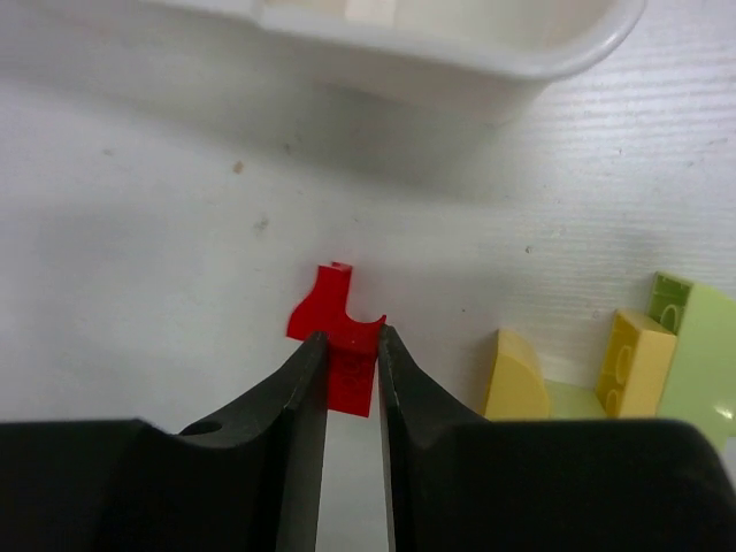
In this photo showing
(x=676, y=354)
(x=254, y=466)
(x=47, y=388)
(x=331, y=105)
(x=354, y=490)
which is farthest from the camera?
(x=47, y=388)

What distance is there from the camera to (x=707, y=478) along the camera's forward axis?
0.031 metres

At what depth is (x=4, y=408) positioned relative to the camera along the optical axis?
255 mm

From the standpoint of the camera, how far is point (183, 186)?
202 millimetres

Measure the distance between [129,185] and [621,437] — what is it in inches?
8.94

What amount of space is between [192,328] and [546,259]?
0.515 feet

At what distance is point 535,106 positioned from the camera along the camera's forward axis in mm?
159

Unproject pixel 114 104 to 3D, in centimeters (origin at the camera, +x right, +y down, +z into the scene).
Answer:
(-11.7, -8.0, 20.6)

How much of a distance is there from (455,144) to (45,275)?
21.5 cm

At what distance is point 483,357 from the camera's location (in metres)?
0.176

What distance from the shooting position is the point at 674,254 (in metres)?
0.153

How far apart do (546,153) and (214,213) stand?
0.452 ft

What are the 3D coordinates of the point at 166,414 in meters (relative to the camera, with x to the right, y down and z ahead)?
(-0.101, 0.067, 0.223)

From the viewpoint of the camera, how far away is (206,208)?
20.1 centimetres

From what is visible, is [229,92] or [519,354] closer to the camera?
[519,354]

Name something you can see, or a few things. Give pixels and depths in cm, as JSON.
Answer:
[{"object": "red brick", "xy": [334, 316], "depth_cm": 17.2}, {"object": "table", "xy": [138, 230], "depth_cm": 21.2}, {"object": "white tray", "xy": [460, 58], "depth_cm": 7.7}]

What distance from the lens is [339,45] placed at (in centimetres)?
8.8

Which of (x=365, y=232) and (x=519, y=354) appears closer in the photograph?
(x=519, y=354)
